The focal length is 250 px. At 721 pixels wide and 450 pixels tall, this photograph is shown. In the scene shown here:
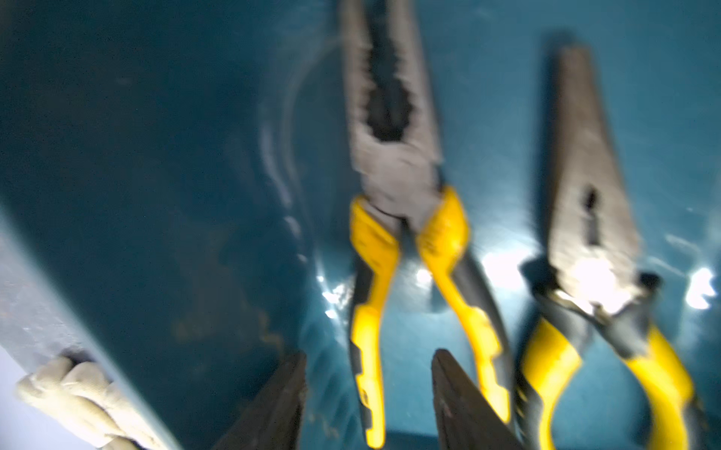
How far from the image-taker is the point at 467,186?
83 mm

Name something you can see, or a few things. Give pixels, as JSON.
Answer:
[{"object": "box", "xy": [156, 156]}]

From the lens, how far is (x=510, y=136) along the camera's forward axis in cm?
7.5

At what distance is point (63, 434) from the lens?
32.0 cm

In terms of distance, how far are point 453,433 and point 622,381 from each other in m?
0.080

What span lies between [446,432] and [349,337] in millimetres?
43

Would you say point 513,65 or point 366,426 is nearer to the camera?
point 513,65

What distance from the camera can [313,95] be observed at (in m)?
0.082

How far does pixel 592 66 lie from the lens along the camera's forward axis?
0.062 m

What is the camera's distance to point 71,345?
0.205m

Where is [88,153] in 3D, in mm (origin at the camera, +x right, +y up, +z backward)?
(-50, 12, -46)

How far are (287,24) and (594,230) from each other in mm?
103

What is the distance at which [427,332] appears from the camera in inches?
4.40

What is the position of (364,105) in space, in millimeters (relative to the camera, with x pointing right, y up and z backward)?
(0, 30, -69)

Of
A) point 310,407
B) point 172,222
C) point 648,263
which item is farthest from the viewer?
point 310,407

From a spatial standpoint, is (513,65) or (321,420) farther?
(321,420)

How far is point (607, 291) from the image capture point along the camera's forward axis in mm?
76
